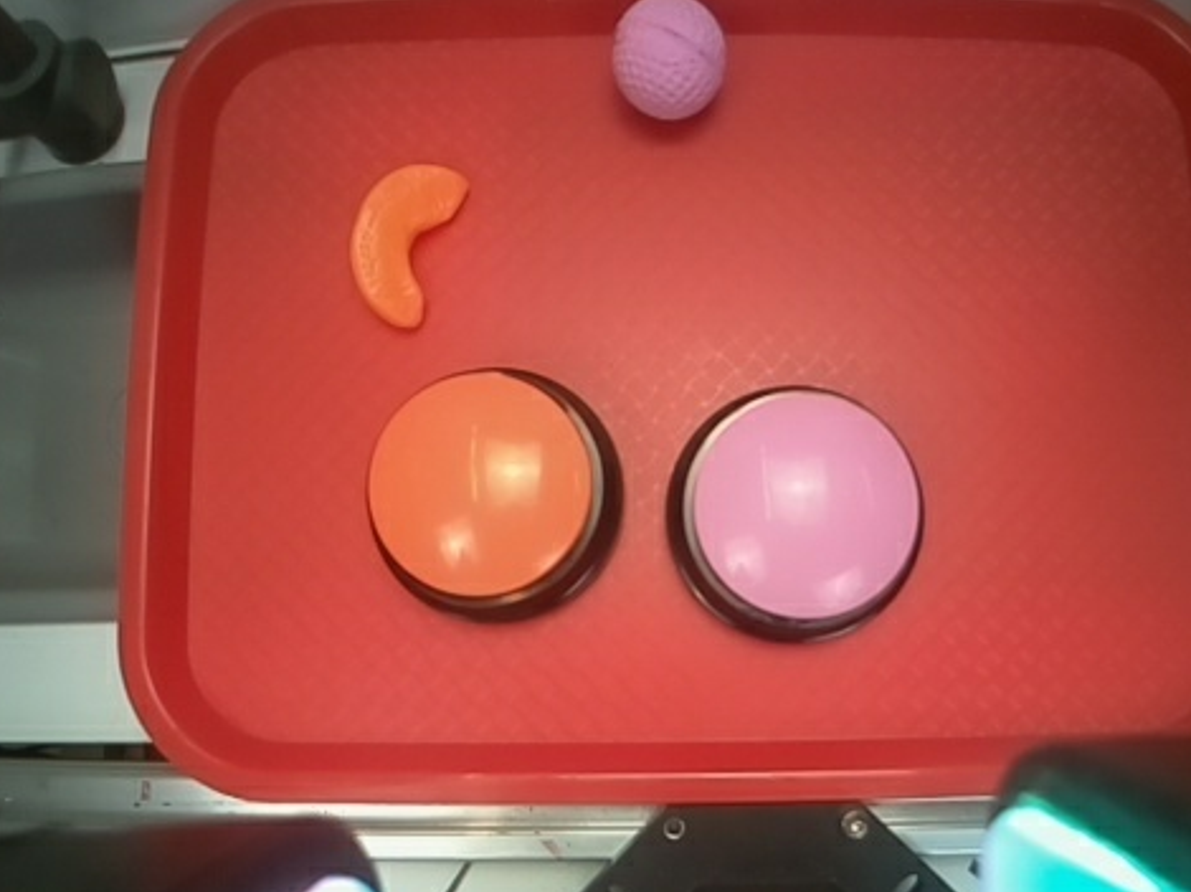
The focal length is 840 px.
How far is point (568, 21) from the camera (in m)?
0.303
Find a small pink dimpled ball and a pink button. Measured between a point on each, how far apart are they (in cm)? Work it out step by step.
Small pink dimpled ball: at (667, 57), depth ≈ 27.9 cm
Pink button: at (802, 510), depth ≈ 27.8 cm
Difference in the image plane ≈ 16.2 cm
Depth difference = 27.9 − 27.8 = 0.1 cm
Straight-line distance = √(difference in the image plane² + depth difference²) = √(16.2² + 0.1²) = 16.2 cm
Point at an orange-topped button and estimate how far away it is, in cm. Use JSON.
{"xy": [485, 492], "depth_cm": 27.6}
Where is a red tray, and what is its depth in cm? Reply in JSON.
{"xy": [1090, 285], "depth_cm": 30.7}
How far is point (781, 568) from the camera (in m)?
0.278
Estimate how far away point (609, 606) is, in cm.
29.6
